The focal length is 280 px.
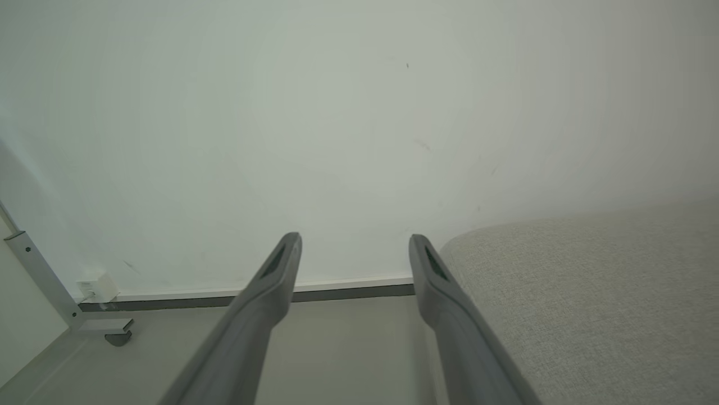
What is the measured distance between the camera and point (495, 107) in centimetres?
56.7

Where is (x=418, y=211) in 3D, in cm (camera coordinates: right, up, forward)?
(15.0, 3.2, 69.3)

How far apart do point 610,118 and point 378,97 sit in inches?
19.41

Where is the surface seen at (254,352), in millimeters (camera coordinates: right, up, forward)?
(-27, -34, 72)

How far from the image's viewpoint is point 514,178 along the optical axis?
2.079 ft

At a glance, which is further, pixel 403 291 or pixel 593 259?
pixel 403 291

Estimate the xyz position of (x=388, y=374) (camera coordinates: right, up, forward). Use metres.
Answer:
(0.068, -0.334, 0.609)

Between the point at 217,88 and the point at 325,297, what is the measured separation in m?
0.611

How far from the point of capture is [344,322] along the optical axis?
76.3cm

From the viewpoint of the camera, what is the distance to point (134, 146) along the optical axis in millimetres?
663

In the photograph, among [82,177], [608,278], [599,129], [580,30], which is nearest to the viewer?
[608,278]

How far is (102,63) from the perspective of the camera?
0.579 metres

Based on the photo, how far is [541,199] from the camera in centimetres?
65.5

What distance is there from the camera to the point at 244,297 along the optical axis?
0.261ft

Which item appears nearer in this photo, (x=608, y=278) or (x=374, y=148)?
(x=608, y=278)

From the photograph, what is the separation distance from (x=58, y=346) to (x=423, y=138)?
1.125 metres

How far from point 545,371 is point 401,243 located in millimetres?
519

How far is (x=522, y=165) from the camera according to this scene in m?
0.620

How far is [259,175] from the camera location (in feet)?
2.217

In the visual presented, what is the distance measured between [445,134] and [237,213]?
555 mm

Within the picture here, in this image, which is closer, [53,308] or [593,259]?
[593,259]

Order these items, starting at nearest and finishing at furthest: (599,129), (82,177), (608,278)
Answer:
(608,278)
(599,129)
(82,177)

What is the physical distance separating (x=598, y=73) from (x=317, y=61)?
1.845 ft
